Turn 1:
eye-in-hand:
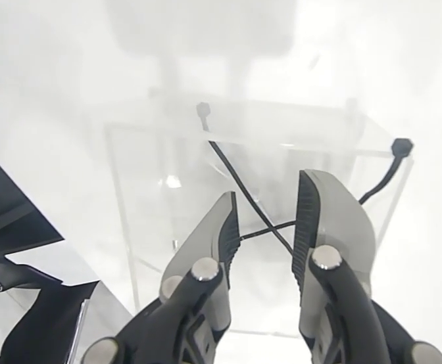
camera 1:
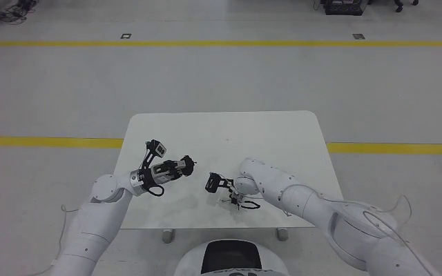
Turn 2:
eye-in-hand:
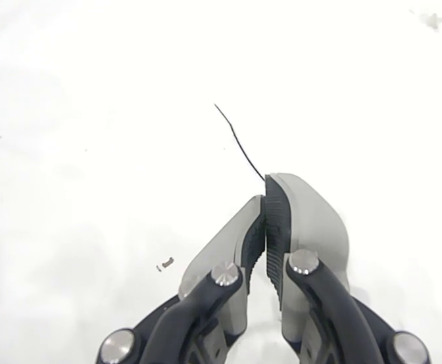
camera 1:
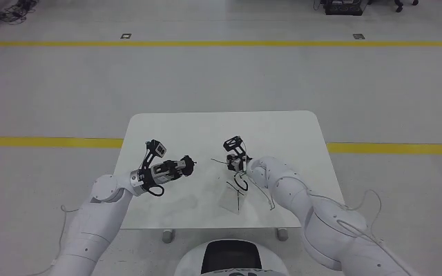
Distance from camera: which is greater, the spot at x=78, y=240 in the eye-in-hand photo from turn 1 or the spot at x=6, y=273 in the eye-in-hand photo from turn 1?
the spot at x=6, y=273 in the eye-in-hand photo from turn 1
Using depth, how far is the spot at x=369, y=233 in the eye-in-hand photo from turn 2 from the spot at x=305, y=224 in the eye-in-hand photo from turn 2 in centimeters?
7.2 cm
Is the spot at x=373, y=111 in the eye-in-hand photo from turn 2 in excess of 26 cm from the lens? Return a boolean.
false
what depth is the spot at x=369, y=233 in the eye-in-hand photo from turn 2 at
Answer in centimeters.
14.4 cm
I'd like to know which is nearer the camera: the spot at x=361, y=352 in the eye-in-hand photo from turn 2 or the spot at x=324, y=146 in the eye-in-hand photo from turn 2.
the spot at x=361, y=352 in the eye-in-hand photo from turn 2
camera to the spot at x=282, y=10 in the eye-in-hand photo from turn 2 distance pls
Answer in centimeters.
18.6 cm
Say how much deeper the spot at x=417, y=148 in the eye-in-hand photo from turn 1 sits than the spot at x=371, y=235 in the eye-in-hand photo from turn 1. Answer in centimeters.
3.6 cm
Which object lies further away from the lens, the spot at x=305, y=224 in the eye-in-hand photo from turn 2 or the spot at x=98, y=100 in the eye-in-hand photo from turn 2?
the spot at x=98, y=100 in the eye-in-hand photo from turn 2
